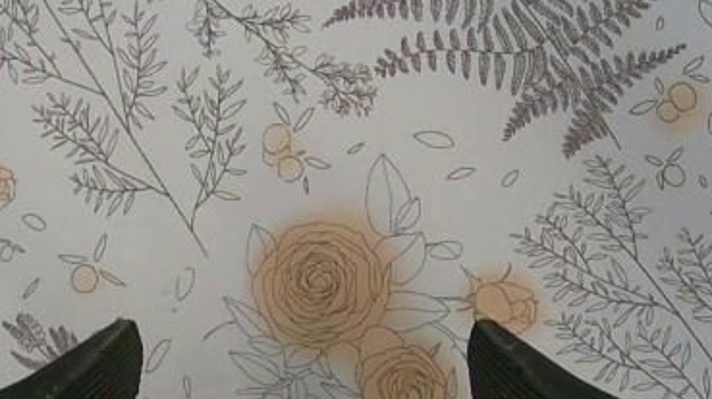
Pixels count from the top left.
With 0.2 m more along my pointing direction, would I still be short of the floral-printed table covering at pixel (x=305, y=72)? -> no
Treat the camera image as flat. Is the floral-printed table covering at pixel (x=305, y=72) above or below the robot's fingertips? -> above
